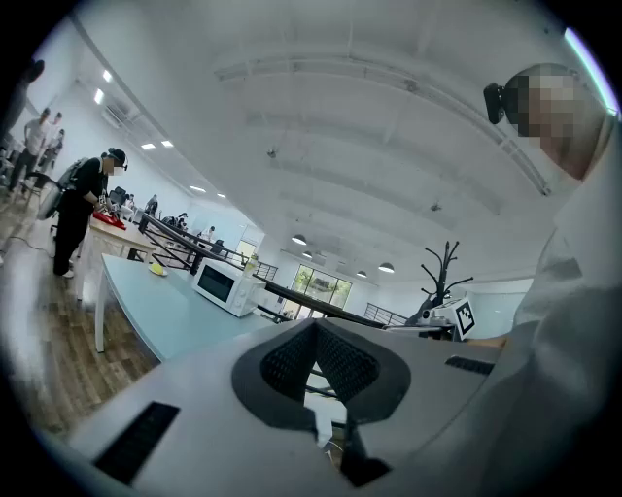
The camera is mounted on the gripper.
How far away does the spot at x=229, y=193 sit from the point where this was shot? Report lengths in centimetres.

317.7

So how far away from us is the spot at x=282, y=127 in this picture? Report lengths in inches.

95.1

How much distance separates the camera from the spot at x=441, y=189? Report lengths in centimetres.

221.9

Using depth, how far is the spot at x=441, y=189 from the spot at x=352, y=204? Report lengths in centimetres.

215.0

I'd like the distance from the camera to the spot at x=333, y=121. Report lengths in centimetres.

205.4

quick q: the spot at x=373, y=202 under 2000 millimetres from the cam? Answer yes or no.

No

